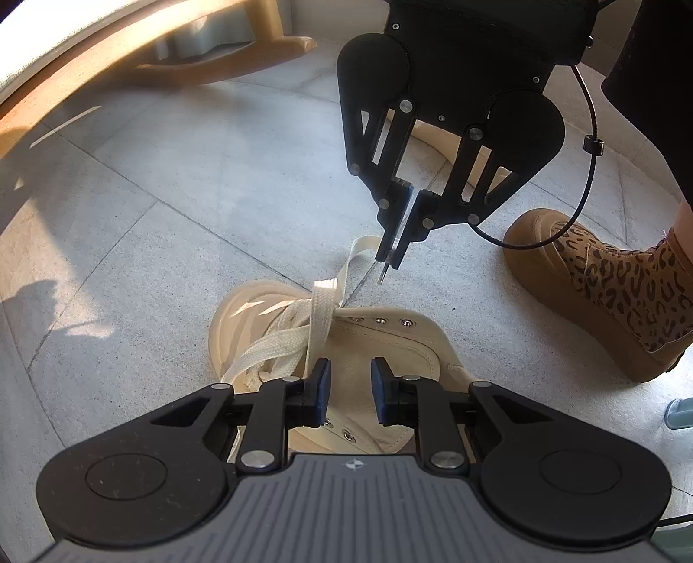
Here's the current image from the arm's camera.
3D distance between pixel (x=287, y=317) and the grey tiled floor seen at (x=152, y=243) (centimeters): 24.3
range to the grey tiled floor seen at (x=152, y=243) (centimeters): 32.7
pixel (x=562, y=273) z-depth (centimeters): 25.9
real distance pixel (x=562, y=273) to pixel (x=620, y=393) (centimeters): 15.8
